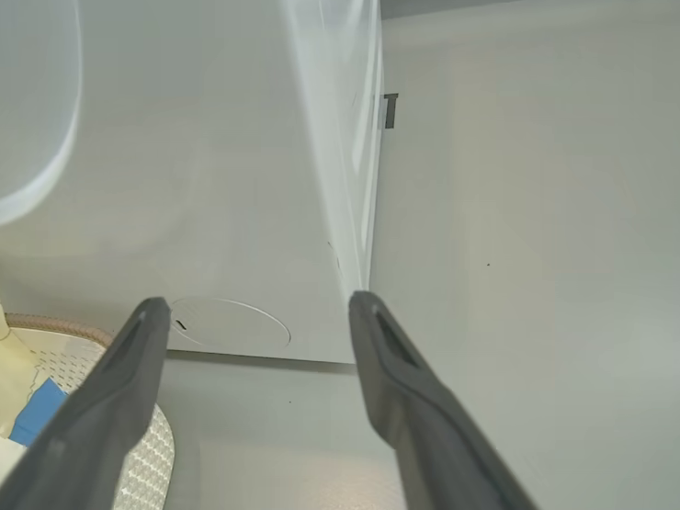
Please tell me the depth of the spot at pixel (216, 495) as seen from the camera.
367 millimetres

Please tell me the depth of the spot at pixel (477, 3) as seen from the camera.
743 millimetres

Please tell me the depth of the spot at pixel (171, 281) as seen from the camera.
318 millimetres

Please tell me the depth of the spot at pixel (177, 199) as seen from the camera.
243 millimetres

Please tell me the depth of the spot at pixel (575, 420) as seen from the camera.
375 millimetres

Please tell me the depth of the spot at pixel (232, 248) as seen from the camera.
275 millimetres

